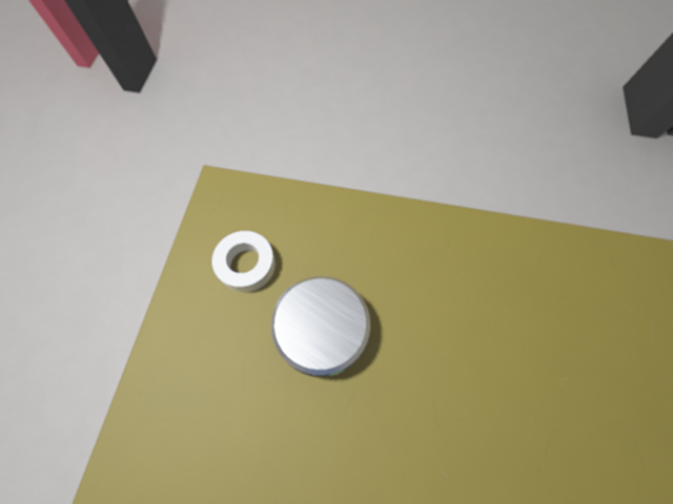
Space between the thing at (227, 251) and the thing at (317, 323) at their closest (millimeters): 29
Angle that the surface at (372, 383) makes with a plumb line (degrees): 90
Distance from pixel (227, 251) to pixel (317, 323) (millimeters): 115
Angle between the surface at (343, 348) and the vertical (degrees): 90
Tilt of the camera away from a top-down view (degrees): 23
